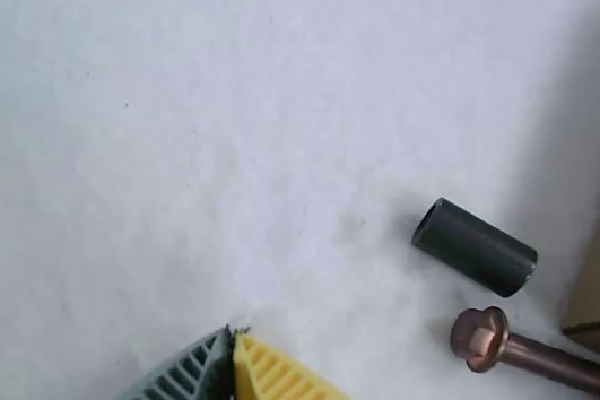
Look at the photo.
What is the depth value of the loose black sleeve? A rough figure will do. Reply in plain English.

Somewhere near 16 cm.

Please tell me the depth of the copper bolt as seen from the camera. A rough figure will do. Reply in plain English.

It's roughly 15 cm from the lens.

